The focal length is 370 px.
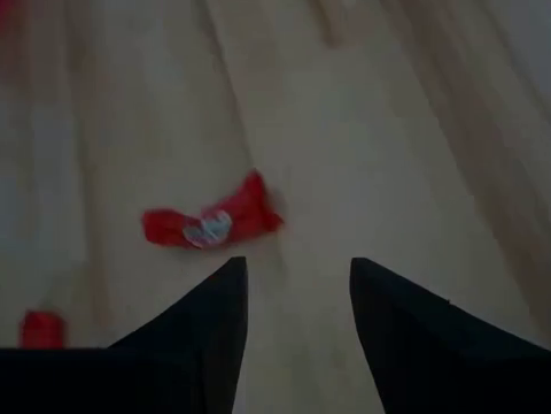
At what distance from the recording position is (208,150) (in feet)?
0.86

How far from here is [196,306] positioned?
2.86 inches

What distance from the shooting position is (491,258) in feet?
0.63

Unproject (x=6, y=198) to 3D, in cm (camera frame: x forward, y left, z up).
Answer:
(31.2, 23.1, 0.7)

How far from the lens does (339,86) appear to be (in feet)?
0.80

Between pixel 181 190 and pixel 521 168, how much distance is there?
0.20 m

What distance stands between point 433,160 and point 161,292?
0.19 metres

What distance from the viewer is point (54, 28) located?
0.35 m

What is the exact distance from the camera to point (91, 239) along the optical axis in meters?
0.27

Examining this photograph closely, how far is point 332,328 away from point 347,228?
5.6 cm

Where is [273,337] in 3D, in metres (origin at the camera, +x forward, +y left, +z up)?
(0.213, 0.001, -0.075)

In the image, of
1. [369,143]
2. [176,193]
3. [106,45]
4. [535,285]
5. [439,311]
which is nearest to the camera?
[439,311]

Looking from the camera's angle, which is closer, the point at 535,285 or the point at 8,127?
the point at 535,285

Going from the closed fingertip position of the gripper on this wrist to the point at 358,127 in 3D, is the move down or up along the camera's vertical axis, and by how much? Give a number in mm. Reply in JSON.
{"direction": "up", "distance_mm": 68}

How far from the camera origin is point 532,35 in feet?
0.71

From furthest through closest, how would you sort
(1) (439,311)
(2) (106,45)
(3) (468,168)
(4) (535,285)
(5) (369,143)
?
(2) (106,45) → (5) (369,143) → (3) (468,168) → (4) (535,285) → (1) (439,311)

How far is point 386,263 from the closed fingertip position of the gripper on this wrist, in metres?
0.11

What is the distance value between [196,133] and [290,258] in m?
0.12

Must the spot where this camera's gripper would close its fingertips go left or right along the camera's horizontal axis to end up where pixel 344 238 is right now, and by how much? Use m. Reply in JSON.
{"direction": "right", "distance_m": 0.032}

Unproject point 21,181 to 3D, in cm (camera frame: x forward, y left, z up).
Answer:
(31.1, 21.7, 2.2)

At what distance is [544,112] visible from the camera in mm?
202

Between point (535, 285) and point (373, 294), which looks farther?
point (535, 285)

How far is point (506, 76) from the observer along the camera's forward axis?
213 millimetres

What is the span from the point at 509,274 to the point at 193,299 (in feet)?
0.57

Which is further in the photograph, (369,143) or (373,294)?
(369,143)

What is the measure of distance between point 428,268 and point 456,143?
0.238 feet

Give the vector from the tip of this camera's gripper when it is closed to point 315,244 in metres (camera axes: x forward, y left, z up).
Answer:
(0.111, -0.015, -0.003)
